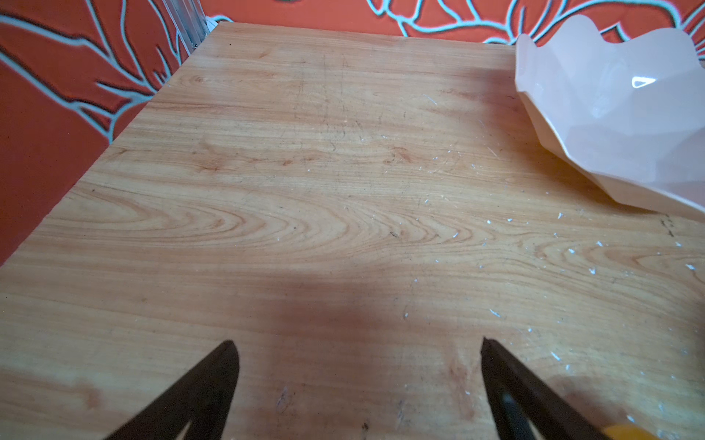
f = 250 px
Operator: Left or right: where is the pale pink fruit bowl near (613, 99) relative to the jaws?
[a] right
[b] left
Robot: a
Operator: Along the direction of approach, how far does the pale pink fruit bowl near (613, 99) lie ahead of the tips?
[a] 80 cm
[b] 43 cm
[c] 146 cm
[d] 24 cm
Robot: d
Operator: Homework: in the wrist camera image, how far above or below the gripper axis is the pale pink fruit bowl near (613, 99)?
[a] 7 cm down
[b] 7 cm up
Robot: b
